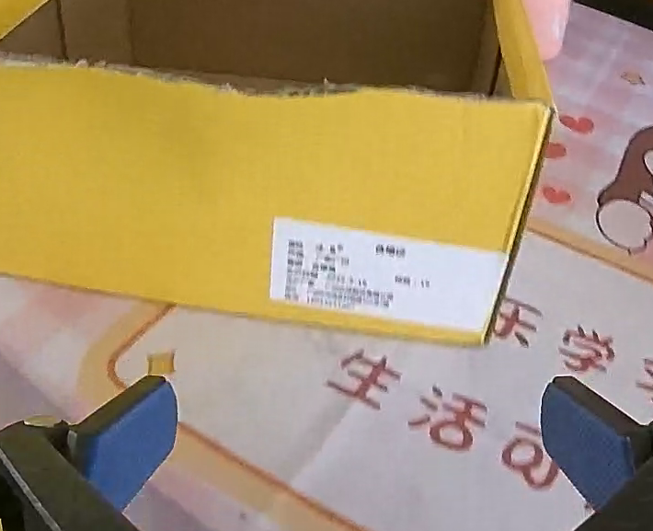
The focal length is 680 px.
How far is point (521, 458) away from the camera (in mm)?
245

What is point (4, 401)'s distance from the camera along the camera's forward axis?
0.29 metres

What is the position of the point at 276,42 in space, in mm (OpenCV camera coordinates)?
(-33, -141, 422)

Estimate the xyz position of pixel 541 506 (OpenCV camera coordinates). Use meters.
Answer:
(0.077, 0.088, 0.230)

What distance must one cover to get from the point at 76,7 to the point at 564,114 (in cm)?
31.4

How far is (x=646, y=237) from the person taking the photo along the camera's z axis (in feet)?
1.13

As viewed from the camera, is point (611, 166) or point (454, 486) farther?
point (611, 166)

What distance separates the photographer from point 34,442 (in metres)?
0.09

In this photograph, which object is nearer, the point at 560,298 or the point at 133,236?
the point at 133,236

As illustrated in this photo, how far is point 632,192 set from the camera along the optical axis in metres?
0.38

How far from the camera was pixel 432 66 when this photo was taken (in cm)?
41.8

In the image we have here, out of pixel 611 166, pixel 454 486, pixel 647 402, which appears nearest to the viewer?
pixel 454 486

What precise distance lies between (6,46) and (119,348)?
0.15 m

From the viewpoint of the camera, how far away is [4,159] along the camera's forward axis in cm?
24.9

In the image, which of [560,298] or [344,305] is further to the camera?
[560,298]

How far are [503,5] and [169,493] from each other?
0.845ft

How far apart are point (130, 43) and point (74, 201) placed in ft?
0.70

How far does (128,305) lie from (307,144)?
4.65 inches

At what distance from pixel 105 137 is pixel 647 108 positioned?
1.271 ft

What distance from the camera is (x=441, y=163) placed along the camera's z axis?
225 mm

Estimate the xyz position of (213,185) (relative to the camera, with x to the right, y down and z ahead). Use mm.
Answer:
(-41, -28, 244)

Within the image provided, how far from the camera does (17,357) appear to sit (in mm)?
267

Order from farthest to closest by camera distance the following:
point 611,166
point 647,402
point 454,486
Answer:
point 611,166, point 647,402, point 454,486
